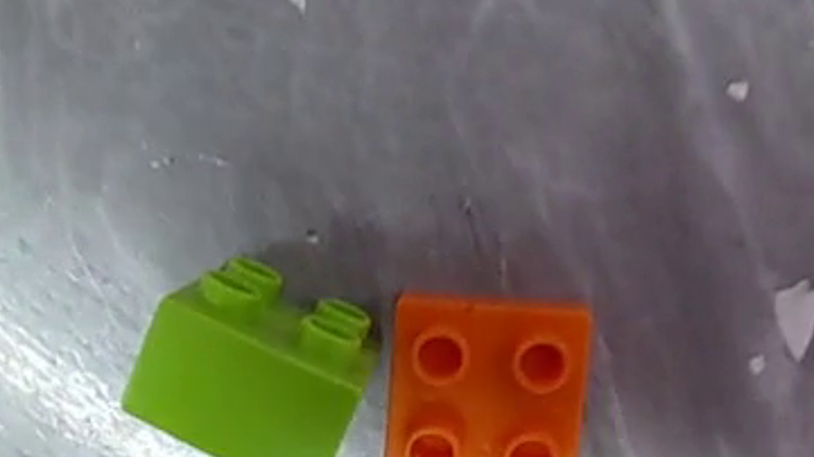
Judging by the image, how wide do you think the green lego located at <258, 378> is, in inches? ~1.2 in
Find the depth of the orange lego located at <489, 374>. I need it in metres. ~0.146 m
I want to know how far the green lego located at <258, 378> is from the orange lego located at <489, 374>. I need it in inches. ~1.5 in
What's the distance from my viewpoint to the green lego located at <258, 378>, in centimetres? ~12.8 cm
